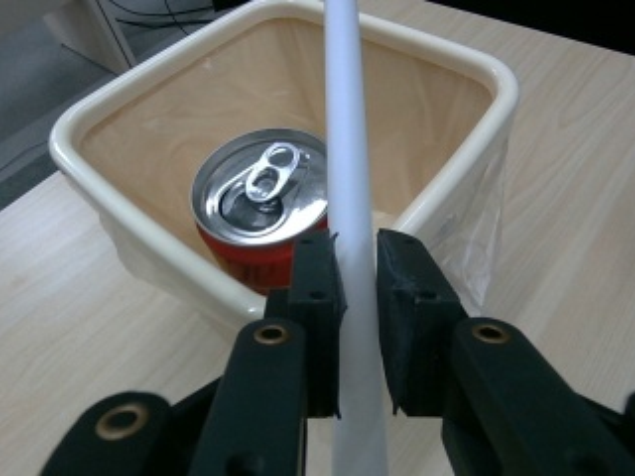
- the red can-the point at (94, 34) closer to camera: The red can.
- the point at (596, 274) camera distance: 0.282 m.
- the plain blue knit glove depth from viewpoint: No plain blue knit glove in view.
